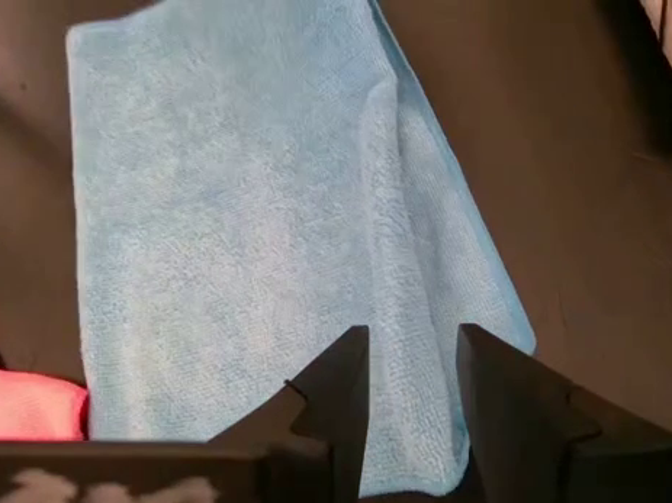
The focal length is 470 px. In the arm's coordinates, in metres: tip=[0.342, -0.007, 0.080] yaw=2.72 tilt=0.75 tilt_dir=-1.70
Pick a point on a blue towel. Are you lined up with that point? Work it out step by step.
Blue towel: pixel (282, 225)
Going straight down, the gripper lands at: (444, 376)
Offset right in the image ≈ -0.074 m
Offset up in the image ≈ 0.074 m
Image right, in the arm's axes = (cos(yaw), sin(yaw)) = (cos(2.72), sin(2.72)) = (-0.912, 0.409)
Image up, in the arm's axes = (-sin(yaw), cos(yaw)) = (-0.409, -0.912)
Move = offset right × image right + offset up × image up = -0.074 × (-0.912, 0.409) + 0.074 × (-0.409, -0.912) = (0.037, -0.098) m
New position = tip + move = (0.342, -0.007) + (0.037, -0.098) = (0.379, -0.105) m
Length of the move = √(0.037² + (-0.098)²) = 0.105 m
Lined up (within 0.02 m)? 0.105 ≥ 0.02, so no
